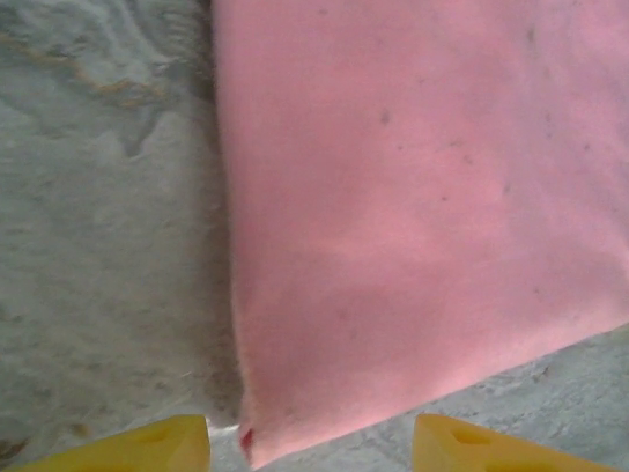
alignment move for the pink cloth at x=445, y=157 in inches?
Right: 1.6 inches; up: 1.7 inches

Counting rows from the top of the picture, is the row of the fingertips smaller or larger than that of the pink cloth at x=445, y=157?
Larger

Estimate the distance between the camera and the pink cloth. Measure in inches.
5.5 inches

